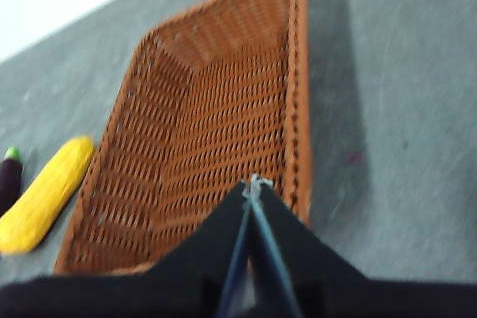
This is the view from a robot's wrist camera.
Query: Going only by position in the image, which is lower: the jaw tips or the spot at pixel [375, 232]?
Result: the spot at pixel [375, 232]
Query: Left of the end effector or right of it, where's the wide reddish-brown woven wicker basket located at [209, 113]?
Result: left
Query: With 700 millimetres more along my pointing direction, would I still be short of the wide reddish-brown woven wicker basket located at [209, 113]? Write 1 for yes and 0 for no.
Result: 0
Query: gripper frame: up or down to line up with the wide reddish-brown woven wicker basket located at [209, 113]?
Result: down
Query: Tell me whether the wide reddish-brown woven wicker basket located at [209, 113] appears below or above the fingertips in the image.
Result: above
